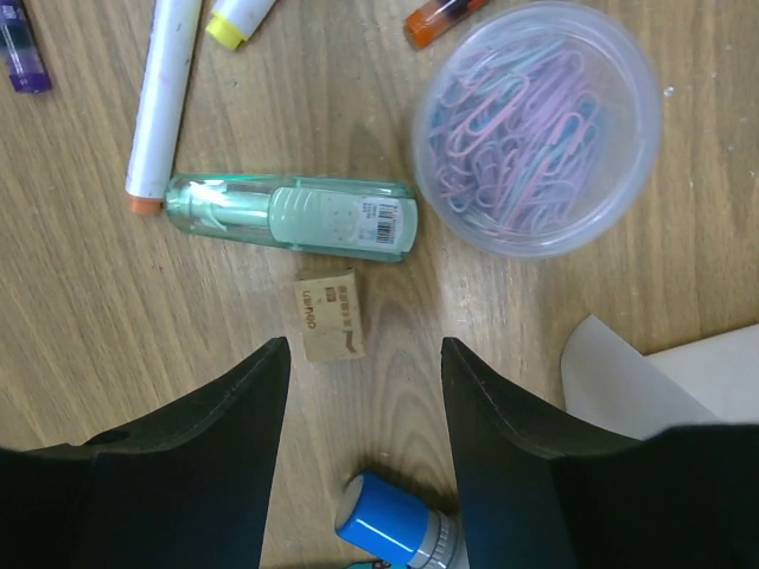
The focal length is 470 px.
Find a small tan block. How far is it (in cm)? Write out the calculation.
Pixel: (327, 314)
Edge pixels: (324, 277), (336, 359)
Span in pixels = √((336 − 324)² + (359 − 277)²) = 83 px
Real span ≈ 3.2 cm
Depth = focal length × real span ÷ span in pixels = 470 × 3.2 ÷ 83 = 18.1 cm
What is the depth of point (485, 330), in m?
0.18
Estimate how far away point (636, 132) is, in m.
0.11
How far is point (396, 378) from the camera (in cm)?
19.1
